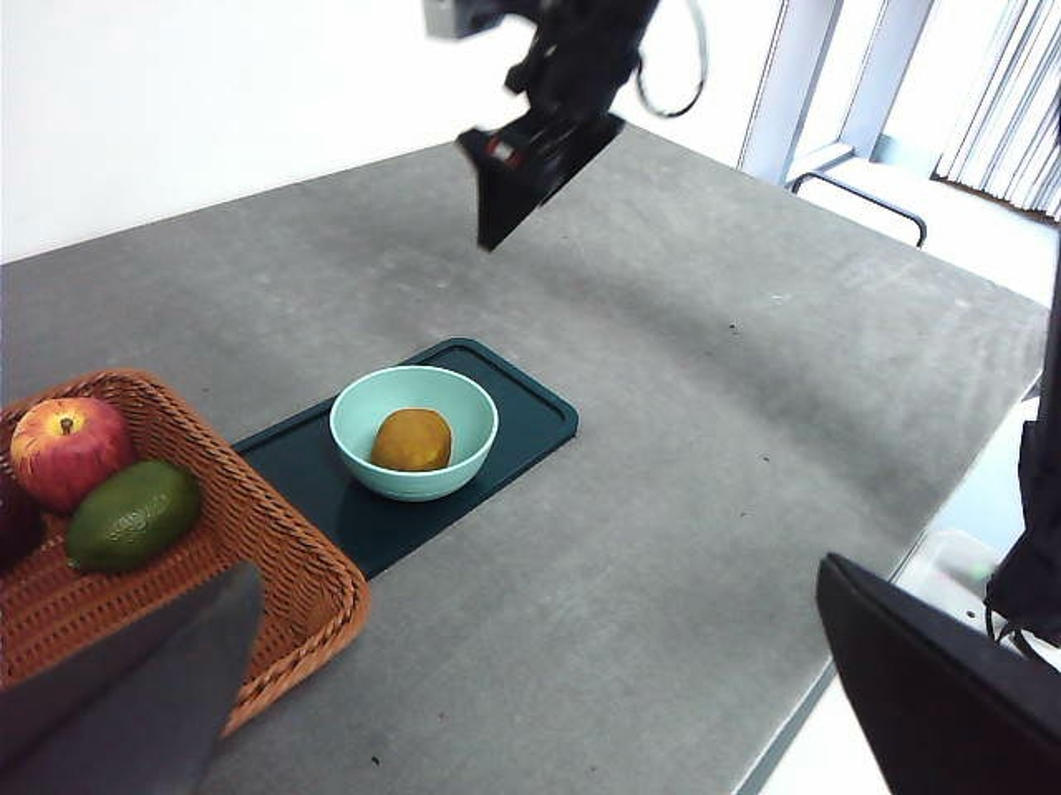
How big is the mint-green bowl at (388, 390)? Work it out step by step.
Physical span: about 12.0 cm
Opposite edges: (332, 433), (494, 433)
Span in the image = 494 - 332 = 162 px
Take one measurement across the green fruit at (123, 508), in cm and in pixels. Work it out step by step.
Physical span: about 5.4 cm
Opposite edges: (105, 481), (153, 554)
Span in the image = sqrt((153 - 105)^2 + (554 - 481)^2) = 87 px
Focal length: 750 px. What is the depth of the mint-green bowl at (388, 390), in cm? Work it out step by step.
Distance = focal length * physical span / span in the image = 750 * 12.0 / 162 = 55.6 cm
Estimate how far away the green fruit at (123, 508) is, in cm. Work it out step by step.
Distance = focal length * physical span / span in the image = 750 * 5.4 / 87 = 46.6 cm
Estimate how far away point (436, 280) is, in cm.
80.1
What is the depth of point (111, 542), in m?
0.451
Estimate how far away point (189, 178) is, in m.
0.831
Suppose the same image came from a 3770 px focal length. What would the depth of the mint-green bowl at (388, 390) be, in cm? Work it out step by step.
Distance = focal length * physical span / span in the image = 3770 * 12.0 / 162 = 279.3 cm
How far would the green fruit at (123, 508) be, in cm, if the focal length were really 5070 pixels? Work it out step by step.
Distance = focal length * physical span / span in the image = 5070 * 5.4 / 87 = 314.7 cm
